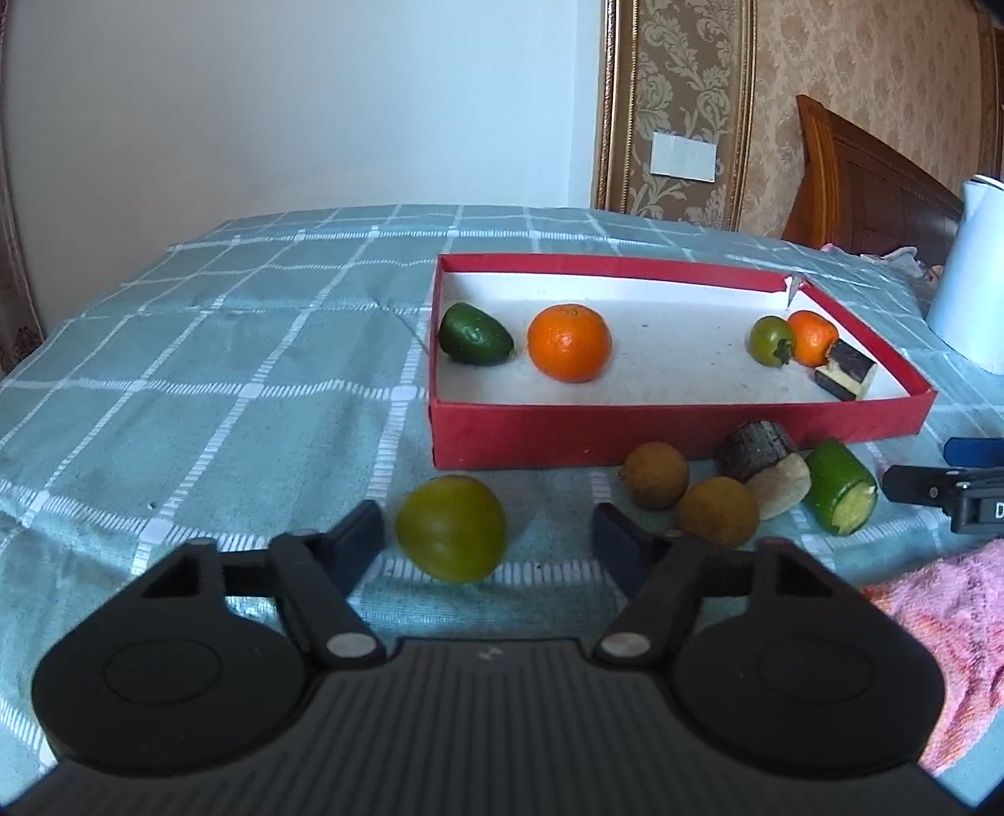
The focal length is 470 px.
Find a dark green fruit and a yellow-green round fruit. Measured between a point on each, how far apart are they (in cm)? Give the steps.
Dark green fruit: at (475, 335), depth ≈ 24.4 cm
Yellow-green round fruit: at (452, 529), depth ≈ 13.5 cm
Offset across the image ≈ 7.1 cm
Depth offset = 24.4 - 13.5 = 10.9 cm
Total distance = √(offset across the image² + depth offset²) = √(7.1² + 10.9²) = 13.0 cm
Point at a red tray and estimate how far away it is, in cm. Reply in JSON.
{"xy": [678, 434], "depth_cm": 18.3}
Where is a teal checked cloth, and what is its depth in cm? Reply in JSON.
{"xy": [220, 390], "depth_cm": 23.5}
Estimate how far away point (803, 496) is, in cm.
15.9
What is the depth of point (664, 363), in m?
0.270
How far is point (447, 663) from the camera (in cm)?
5.7
